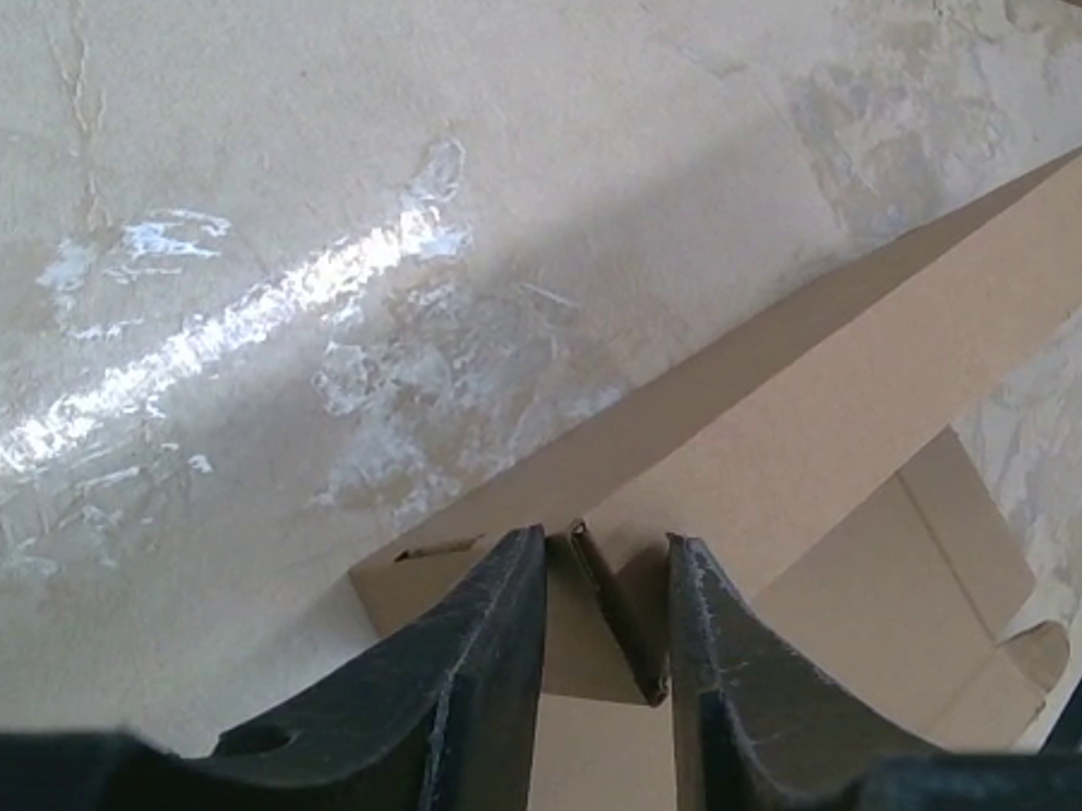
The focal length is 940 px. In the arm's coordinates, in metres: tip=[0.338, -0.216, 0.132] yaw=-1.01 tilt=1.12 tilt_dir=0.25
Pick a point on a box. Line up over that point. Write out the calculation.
Box: at (797, 447)
Spot straight below the gripper: (604, 550)
Offset right in the image ~ 0.037 m
Offset up in the image ~ 0.019 m
Image right, in the arm's axes = (cos(yaw), sin(yaw)) = (cos(-1.01), sin(-1.01)) = (0.532, -0.847)
Image up, in the arm's axes = (-sin(yaw), cos(yaw)) = (0.847, 0.532)
Move = offset right * image right + offset up * image up = 0.037 * (0.532, -0.847) + 0.019 * (0.847, 0.532) = (0.036, -0.021) m
Target = tip + move = (0.338, -0.216) + (0.036, -0.021) = (0.374, -0.237) m
Length of the move = sqrt(0.036**2 + (-0.021)**2) = 0.042 m
Lined up before moving (within 0.02 m)? 0.042 >= 0.02, so no
